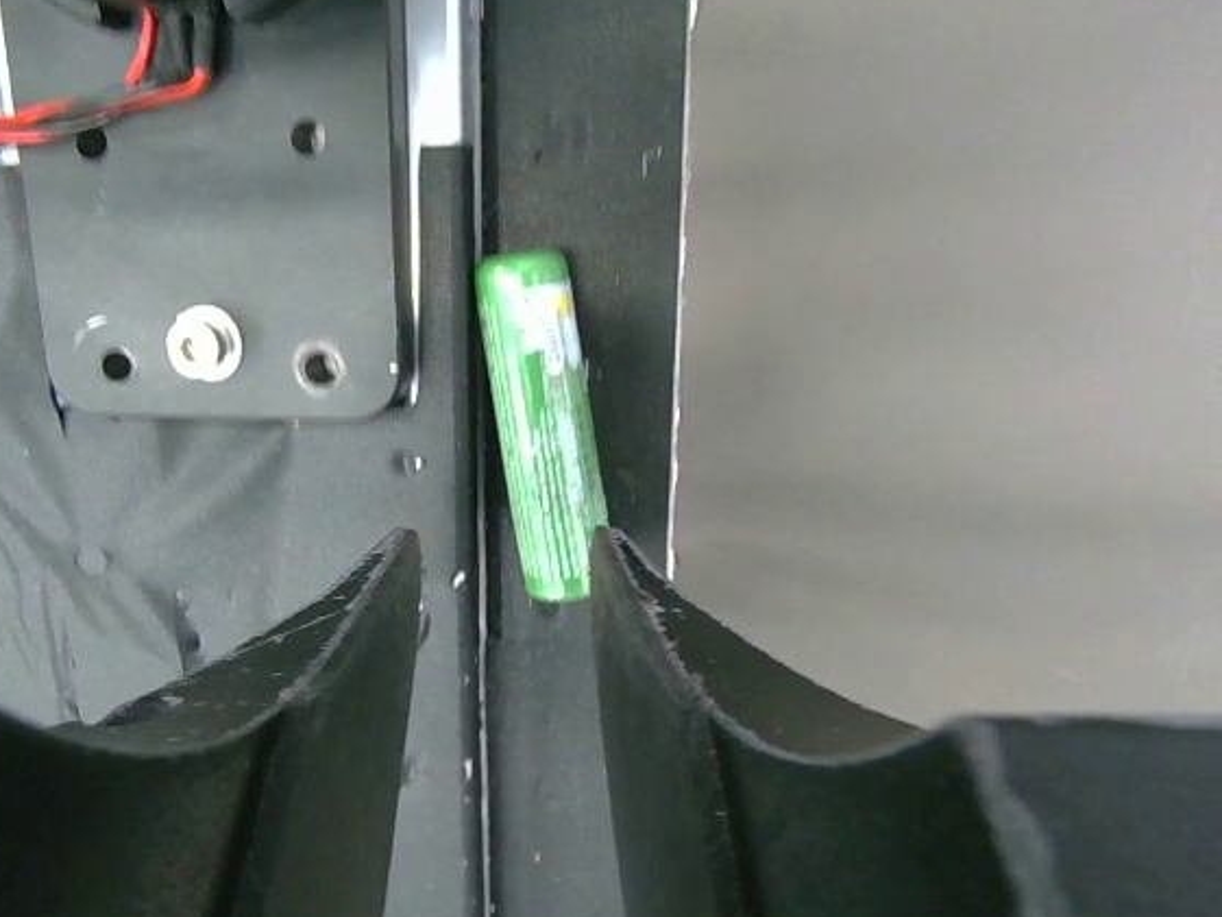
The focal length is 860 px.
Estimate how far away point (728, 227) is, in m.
0.15
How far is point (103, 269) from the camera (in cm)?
15.5
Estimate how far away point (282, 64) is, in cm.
14.2
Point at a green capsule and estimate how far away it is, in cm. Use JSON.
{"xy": [536, 371], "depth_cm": 16.1}
